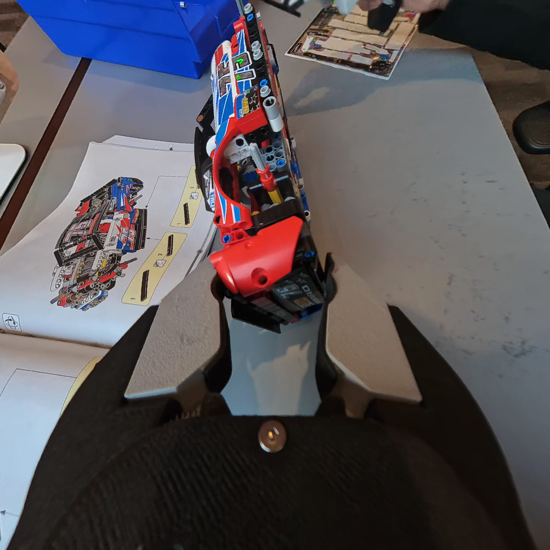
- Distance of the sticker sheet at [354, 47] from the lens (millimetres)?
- 344 millimetres
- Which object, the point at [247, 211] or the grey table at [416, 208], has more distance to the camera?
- the grey table at [416, 208]
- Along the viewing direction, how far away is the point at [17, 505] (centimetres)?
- 15 centimetres
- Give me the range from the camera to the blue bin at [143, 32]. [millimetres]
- 307 millimetres
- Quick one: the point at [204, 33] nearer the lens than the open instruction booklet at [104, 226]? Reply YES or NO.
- NO
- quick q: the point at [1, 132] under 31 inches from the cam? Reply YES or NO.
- YES
